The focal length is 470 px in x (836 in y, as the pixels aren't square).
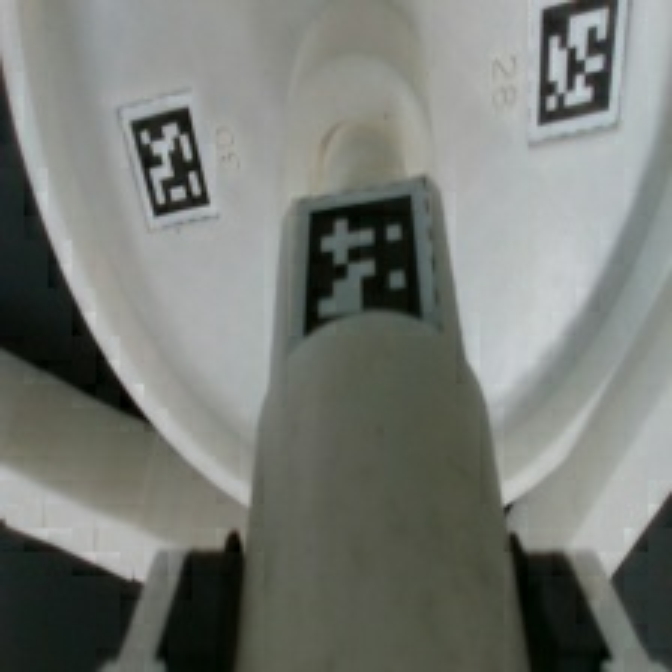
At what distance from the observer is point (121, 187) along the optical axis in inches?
6.41

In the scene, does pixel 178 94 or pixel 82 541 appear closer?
pixel 178 94

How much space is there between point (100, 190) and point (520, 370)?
154mm

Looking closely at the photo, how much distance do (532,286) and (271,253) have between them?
0.301 feet

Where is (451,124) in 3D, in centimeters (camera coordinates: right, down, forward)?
(3.4, -3.6, 14.7)

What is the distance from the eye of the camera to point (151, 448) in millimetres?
203

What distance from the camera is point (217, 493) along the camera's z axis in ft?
0.677

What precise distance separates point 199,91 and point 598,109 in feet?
0.400

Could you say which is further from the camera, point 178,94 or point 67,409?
point 67,409

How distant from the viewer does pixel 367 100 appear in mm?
124

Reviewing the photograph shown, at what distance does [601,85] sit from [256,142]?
0.105 meters

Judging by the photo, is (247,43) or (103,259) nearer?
(247,43)

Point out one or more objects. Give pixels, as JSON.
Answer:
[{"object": "short cylinder leg", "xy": [361, 391]}]

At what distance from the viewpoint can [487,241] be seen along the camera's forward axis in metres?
0.161

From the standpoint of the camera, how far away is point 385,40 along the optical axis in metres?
0.129

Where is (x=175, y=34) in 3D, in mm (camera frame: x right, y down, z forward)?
(-50, -50, 143)

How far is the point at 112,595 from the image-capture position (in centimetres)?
25.3

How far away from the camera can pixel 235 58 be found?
0.145 meters
